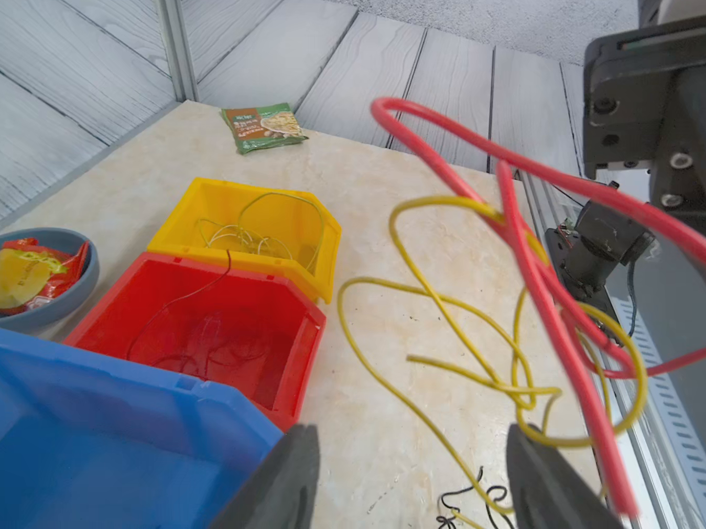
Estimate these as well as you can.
Suppose a half-photo thumbnail must exclude the part of the blue bowl at pixel [35, 318]. Which half, left or right, should it show? -> right
If this photo were rotated 180 degrees, would the blue bowl at pixel [35, 318] end up right of centre? -> yes
